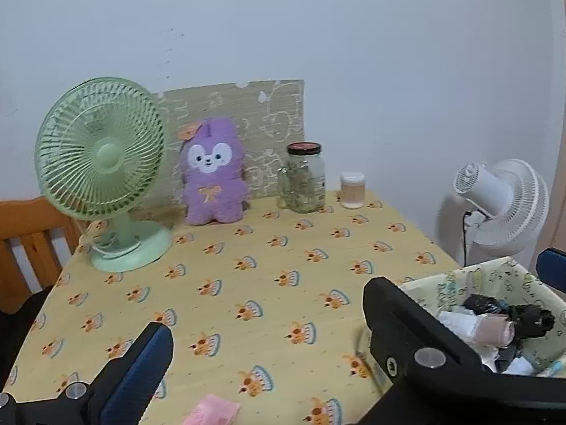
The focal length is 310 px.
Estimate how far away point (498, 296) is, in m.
0.326
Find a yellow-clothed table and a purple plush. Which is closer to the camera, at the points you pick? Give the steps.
Yellow-clothed table: pixel (243, 289), depth ≈ 44.7 cm
Purple plush: pixel (215, 172), depth ≈ 59.9 cm
Depths: 44.7 < 59.9
Closer to the camera: yellow-clothed table
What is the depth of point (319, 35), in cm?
60.2
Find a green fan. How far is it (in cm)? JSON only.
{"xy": [103, 159], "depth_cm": 36.3}
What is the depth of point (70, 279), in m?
0.458
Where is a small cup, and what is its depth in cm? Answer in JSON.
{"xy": [353, 190], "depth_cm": 67.1}
